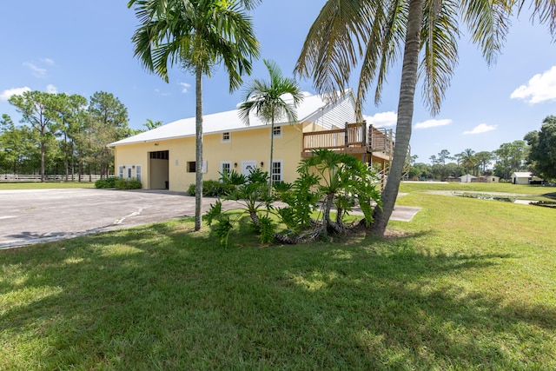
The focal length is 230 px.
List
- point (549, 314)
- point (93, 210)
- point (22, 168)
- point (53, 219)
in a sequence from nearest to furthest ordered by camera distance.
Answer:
point (549, 314) → point (53, 219) → point (93, 210) → point (22, 168)

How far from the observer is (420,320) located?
7.67 feet

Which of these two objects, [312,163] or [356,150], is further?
[356,150]

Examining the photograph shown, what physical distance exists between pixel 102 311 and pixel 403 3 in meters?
9.43

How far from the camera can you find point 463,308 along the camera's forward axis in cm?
259

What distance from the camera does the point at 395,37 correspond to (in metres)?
7.12

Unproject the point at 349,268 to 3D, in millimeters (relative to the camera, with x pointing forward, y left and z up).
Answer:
(3645, -1159, -1349)

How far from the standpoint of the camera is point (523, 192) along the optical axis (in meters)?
28.8

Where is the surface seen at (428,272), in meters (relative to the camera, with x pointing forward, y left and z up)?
(3.56, -2.38, -1.37)

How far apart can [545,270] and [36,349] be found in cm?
666

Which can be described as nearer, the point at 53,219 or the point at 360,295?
the point at 360,295

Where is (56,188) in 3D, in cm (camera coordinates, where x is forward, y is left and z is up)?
(2023, 1993, -31)

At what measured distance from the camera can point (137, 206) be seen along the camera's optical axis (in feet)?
33.7

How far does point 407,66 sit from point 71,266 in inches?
305

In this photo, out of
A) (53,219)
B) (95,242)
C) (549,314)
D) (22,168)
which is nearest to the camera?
(549,314)

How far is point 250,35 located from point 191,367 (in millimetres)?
6998

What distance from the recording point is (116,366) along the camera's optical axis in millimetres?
1716

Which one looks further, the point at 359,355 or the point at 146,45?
the point at 146,45

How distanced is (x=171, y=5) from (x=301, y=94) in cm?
509

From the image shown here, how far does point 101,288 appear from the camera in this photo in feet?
9.56

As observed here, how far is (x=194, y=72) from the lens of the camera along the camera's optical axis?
228 inches

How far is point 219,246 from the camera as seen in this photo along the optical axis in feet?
15.5

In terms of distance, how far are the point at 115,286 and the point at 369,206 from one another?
459 centimetres
